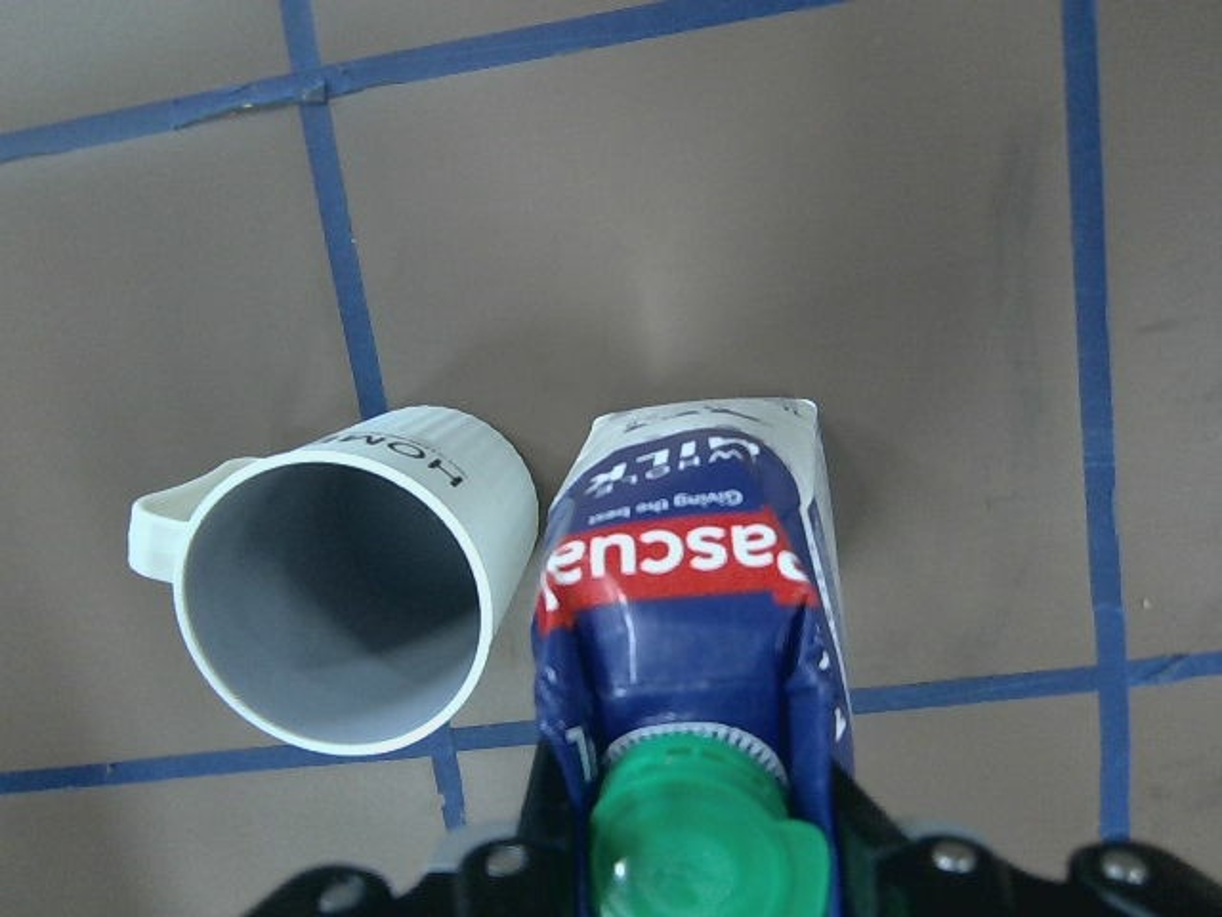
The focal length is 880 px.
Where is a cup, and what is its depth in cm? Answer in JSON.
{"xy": [346, 568], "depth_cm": 30.9}
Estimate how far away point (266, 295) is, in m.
0.309
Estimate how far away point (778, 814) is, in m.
0.125
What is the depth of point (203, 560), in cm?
23.8
